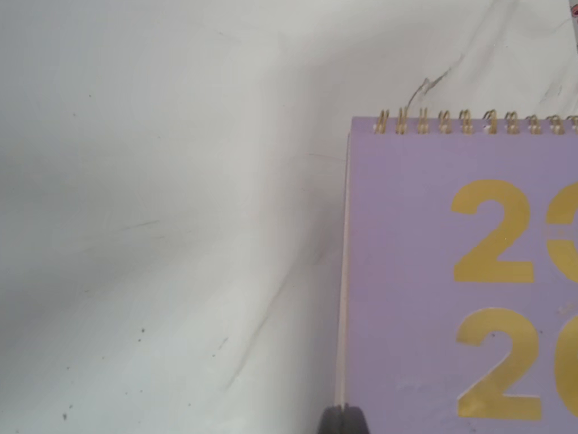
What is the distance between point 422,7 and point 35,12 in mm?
205

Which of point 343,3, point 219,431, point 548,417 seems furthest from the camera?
point 343,3

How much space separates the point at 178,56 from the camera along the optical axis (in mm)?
153

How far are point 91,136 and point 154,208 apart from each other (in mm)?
29

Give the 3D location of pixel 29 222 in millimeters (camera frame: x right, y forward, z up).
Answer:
(-76, 126, -2)

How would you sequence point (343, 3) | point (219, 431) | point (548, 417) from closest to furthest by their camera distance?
1. point (548, 417)
2. point (219, 431)
3. point (343, 3)

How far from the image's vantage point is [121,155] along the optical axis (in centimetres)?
14.0

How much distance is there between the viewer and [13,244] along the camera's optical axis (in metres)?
0.124

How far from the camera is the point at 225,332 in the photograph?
15.3cm

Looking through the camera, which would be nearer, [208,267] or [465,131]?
[465,131]

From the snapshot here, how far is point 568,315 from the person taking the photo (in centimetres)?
11.5

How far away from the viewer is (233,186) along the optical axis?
160 mm

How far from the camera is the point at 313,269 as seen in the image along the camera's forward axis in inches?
6.93

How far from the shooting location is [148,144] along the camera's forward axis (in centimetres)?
14.5

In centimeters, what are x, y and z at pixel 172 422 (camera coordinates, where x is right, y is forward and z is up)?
(-3.9, 14.1, -6.7)

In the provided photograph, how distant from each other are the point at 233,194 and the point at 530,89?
0.965 ft

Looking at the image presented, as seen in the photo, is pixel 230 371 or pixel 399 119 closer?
pixel 399 119

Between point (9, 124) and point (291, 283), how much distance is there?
108 millimetres

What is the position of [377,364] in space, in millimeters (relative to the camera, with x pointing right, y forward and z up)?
(30, 121, -45)

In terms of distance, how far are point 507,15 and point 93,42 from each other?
0.312 meters

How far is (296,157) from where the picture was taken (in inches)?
6.95

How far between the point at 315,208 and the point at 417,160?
2.44 inches
